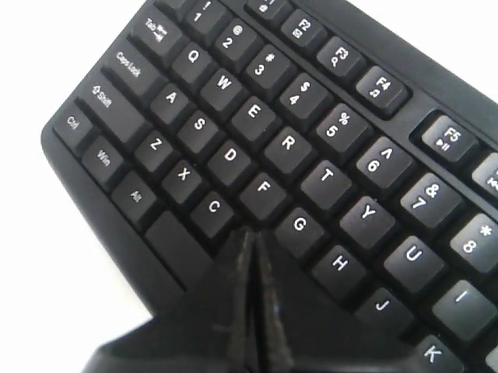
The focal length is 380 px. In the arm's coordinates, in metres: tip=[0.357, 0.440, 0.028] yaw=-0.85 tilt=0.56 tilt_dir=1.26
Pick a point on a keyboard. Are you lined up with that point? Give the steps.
Keyboard: at (234, 116)
Spot straight below the gripper: (269, 269)
Gap right in the picture ≈ -0.015 m
Gap up in the picture ≈ 0.059 m
Picture right, in the arm's axes = (cos(yaw), sin(yaw)) = (cos(-0.85), sin(-0.85)) = (0.660, -0.751)
Picture up, in the arm's axes = (-sin(yaw), cos(yaw)) = (0.751, 0.660)
Move = gap right · picture right + gap up · picture up = -0.015 · (0.660, -0.751) + 0.059 · (0.751, 0.660) = (0.034, 0.050) m
New position = tip + move = (0.357, 0.440) + (0.034, 0.050) = (0.391, 0.490) m
Length of the move = √(0.034² + 0.050²) = 0.060 m
Lined up (within 0.02 m)? 0.060 ≥ 0.02, so no
